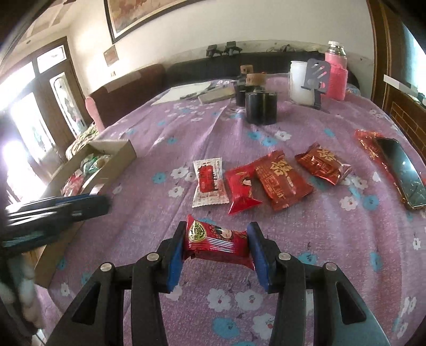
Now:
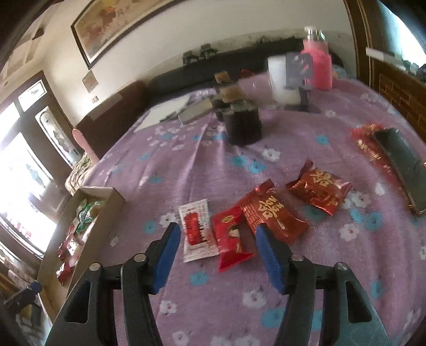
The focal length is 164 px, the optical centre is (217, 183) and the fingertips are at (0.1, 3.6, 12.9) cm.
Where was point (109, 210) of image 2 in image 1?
[118, 161]
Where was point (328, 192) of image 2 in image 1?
[332, 165]
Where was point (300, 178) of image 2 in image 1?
[308, 152]
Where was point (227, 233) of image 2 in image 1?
[241, 182]
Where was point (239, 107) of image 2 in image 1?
[261, 91]
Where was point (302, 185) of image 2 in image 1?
[309, 158]
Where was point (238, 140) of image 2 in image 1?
[255, 119]
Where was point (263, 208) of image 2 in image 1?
[275, 167]
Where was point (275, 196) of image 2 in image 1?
[286, 161]
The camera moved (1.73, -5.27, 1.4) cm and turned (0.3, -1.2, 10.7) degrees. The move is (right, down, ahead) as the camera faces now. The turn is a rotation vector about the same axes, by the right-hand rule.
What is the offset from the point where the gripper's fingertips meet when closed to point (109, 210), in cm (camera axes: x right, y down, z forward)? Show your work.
Match in image 1: (118, 161)
Lens distortion: too large to triangulate
Estimated depth ≈ 22.7 cm
Right of the camera ≈ -17.9 cm
Down from the camera ≈ 4.6 cm
From the fingertips = (right, down, depth) − fingertips = (-17.9, 4.6, 22.7) − (0.1, 3.6, 12.9) = (-18.0, 1.0, 9.8) cm
Between the fingers? no
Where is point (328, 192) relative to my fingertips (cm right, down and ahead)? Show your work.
Match in image 1: (332, 165)
Lens distortion: too large to triangulate
Estimated depth ≈ 13.9 cm
Right of the camera ≈ 11.3 cm
Down from the camera ≈ 0.9 cm
From the fingertips = (right, down, depth) − fingertips = (11.3, 0.9, 13.9) − (0.1, 3.6, 12.9) = (11.2, -2.7, 1.0) cm
Between the fingers? no
